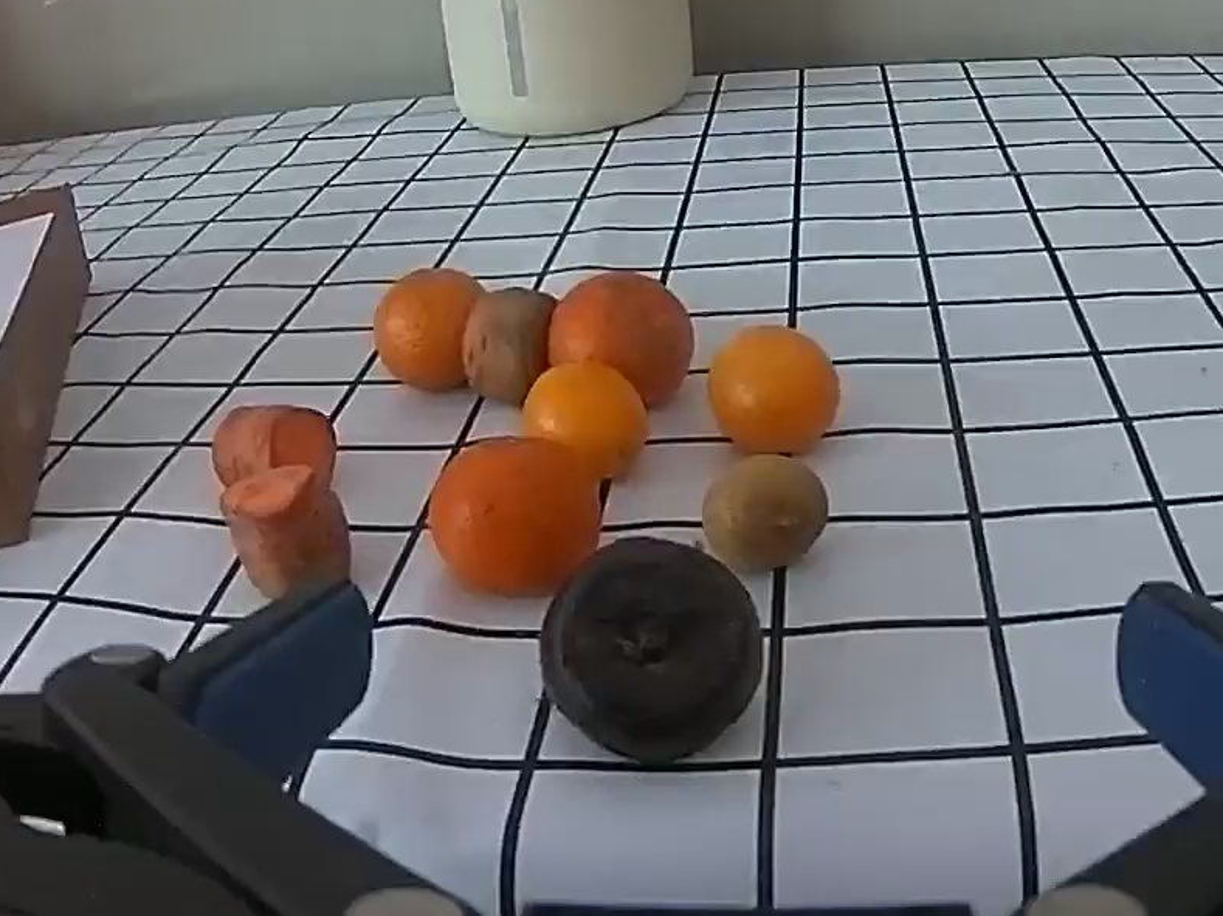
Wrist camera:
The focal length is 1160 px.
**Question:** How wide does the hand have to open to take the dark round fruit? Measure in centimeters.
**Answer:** I'd estimate 4.2 cm.

